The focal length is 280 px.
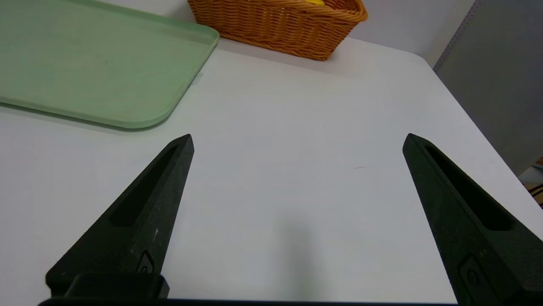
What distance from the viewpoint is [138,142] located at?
0.242 m

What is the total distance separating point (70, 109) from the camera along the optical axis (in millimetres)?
241

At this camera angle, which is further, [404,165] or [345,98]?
[345,98]

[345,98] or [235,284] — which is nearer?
[235,284]

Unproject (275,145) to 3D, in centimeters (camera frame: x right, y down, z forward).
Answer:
(0.2, -0.9, 27.6)

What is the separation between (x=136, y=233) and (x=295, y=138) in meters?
0.232

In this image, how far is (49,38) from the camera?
33.0cm

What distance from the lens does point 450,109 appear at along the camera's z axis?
1.380 feet

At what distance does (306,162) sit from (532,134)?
2.527ft

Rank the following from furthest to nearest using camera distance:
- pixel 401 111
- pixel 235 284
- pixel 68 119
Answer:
1. pixel 401 111
2. pixel 68 119
3. pixel 235 284

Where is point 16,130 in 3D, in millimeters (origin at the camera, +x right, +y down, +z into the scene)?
(-212, -20, 225)

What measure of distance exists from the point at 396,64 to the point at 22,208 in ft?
1.822

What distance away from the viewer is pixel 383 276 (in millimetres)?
197

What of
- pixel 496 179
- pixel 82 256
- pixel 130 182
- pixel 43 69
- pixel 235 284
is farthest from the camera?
pixel 496 179

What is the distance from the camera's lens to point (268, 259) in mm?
189

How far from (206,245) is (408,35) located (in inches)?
23.60

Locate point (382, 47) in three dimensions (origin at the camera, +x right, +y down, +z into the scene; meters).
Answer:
(0.225, -0.222, 0.568)

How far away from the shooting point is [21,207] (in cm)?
18.0

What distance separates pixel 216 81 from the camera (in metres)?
0.340

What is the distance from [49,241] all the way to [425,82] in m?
0.542

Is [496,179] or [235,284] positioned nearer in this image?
[235,284]

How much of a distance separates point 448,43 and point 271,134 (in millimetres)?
523

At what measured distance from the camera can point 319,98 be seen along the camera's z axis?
1.181 ft
